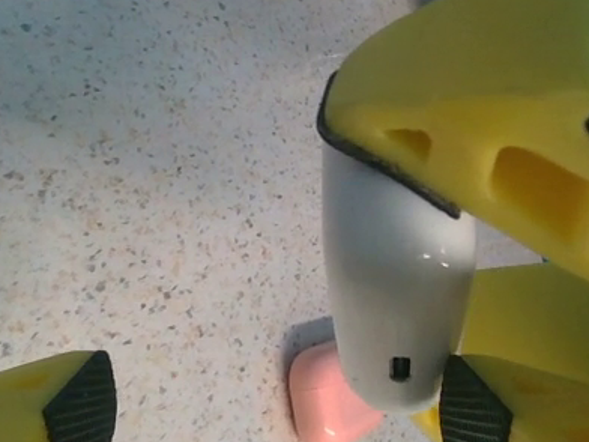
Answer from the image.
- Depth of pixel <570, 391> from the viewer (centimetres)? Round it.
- ~8 centimetres.
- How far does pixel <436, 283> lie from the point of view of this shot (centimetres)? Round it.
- ~8 centimetres.
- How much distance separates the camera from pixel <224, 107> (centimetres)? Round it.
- ~26 centimetres.
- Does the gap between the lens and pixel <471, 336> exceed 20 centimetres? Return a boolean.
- False
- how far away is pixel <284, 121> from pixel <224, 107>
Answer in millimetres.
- ~46 millimetres.
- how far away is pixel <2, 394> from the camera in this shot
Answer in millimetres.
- ~77 millimetres.
